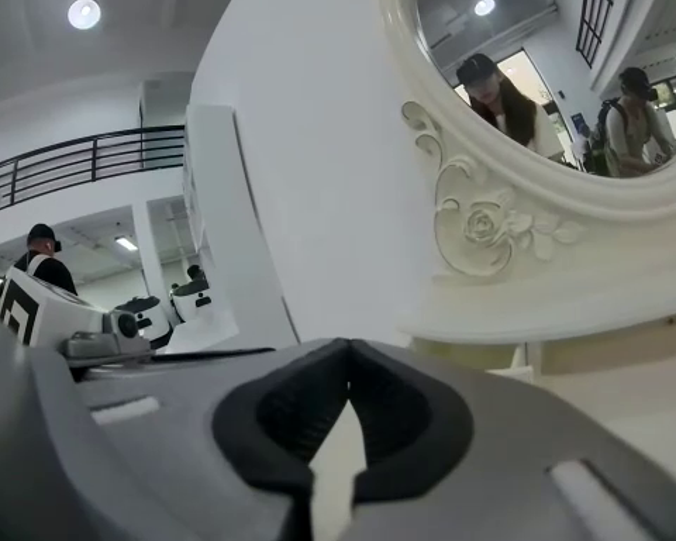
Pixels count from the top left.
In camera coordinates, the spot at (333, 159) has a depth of 501 mm.
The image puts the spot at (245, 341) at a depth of 926 mm.
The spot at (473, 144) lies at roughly 222 mm from the camera.
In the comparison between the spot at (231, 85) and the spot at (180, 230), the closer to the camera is the spot at (231, 85).
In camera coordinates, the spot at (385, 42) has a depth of 270 mm.
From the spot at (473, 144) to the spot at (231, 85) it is 1392 mm.
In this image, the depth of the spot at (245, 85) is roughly 754 mm.
